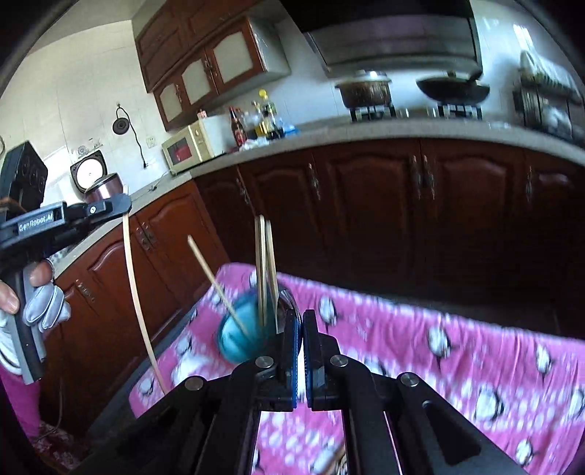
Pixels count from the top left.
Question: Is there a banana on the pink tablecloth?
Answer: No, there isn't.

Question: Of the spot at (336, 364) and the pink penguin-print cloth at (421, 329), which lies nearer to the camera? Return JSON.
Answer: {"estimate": "spot at (336, 364)"}

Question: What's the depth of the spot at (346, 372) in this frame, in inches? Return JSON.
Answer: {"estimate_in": 2.9}

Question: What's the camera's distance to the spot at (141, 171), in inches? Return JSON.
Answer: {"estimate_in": 51.9}

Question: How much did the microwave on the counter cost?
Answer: The photo can't show its price.

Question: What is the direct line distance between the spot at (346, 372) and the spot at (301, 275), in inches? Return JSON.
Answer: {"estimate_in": 47.8}

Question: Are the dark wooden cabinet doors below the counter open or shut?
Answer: They are shut.

